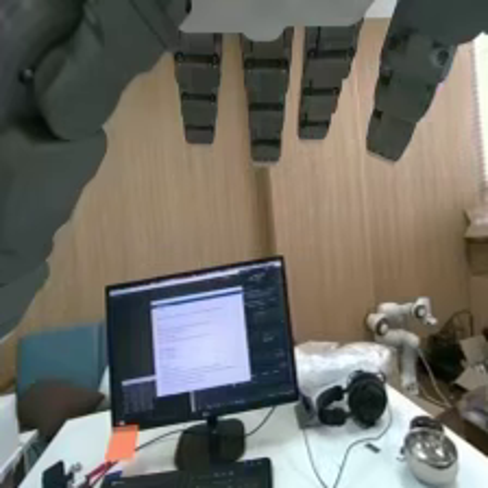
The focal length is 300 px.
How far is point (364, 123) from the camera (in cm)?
271.5
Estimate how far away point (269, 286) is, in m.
0.905
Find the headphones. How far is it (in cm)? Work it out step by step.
Location: (367, 397)
Edge pixels: (316, 398), (386, 398)
Size in the image = 386 − 316 = 70 px
Real size ≈ 20.8 cm
Distance = focal length × real size / size in the image = 300 × 20.8 / 70 = 89.1 cm
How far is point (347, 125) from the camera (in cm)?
267.0
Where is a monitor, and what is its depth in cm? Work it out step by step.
Location: (208, 345)
Edge pixels: (112, 376), (293, 355)
Size in the image = √((293 − 112)² + (376 − 355)²) = 182 px
Real size ≈ 53.5 cm
Distance = focal length × real size / size in the image = 300 × 53.5 / 182 = 88.2 cm
